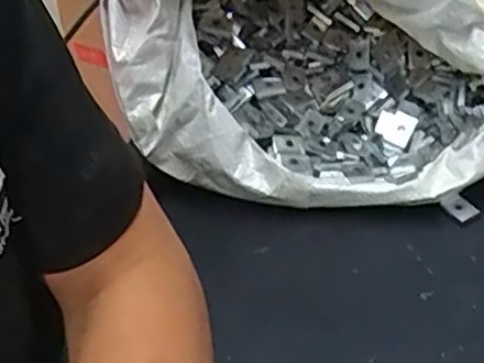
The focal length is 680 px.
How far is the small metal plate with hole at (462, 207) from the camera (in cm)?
55.3
